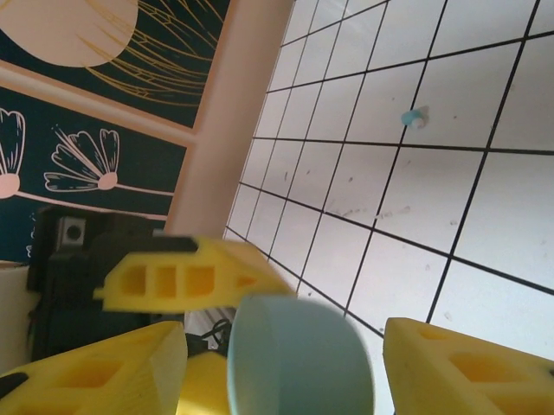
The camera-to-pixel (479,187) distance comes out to two hundred ninety-eight millimetres.
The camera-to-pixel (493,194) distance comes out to two hundred eighty-seven millimetres.
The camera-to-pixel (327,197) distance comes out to four hundred seventy-six millimetres.
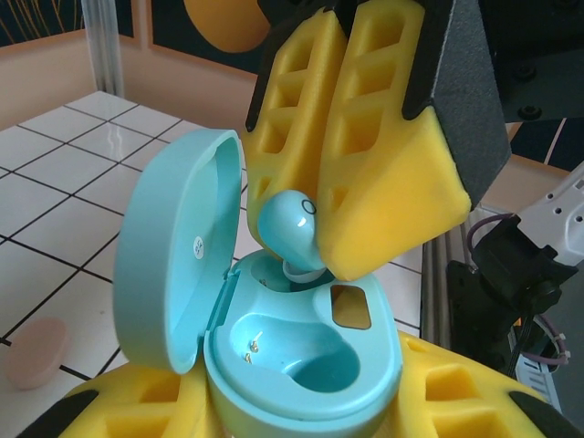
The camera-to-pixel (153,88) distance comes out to seven hundred seventy millimetres.
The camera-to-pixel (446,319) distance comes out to four hundred sixty-one millimetres.
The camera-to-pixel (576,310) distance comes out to five hundred thirty-two millimetres.
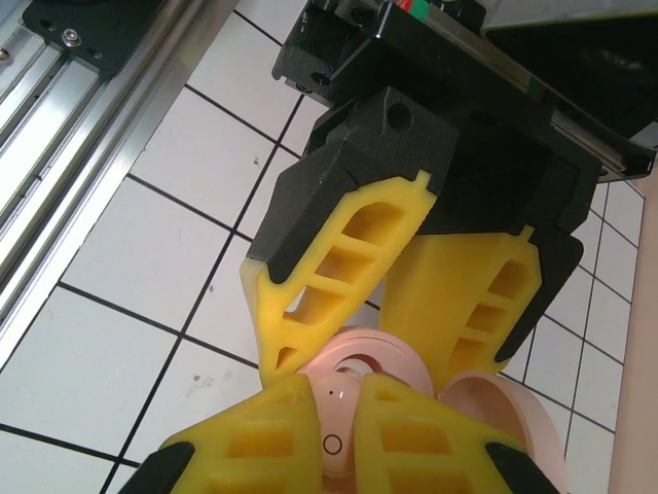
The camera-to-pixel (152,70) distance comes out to three hundred fifty-five millimetres.
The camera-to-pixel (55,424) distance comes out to two hundred eighty-seven millimetres.
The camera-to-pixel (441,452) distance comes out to sixty-three millimetres.
